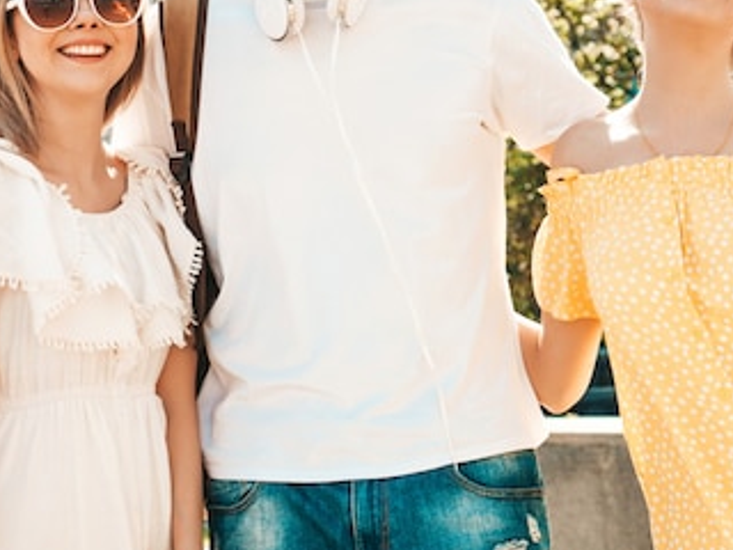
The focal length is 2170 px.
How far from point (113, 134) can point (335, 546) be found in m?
1.01

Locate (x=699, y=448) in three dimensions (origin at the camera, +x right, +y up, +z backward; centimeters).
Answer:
(55, -29, -359)

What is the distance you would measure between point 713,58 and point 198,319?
41.4 inches

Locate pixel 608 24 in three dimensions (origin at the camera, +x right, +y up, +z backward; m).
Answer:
(3.40, 3.53, -30.31)

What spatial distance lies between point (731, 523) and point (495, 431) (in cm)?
47

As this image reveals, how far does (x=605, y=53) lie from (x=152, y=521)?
25.7 meters

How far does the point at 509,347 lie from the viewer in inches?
154

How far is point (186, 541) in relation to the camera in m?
3.86

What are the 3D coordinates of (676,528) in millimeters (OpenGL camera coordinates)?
(522, -426, -3634)

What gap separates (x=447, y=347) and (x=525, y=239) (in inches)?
970

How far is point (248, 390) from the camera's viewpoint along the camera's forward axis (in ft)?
12.6

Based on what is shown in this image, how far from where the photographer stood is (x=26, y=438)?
12.5 ft

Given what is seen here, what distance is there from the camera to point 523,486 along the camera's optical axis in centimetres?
381

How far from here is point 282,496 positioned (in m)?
3.77

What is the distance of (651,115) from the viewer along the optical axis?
383cm

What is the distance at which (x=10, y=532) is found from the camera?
379 centimetres

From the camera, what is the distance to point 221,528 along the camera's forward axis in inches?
152

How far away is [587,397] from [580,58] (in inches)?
327
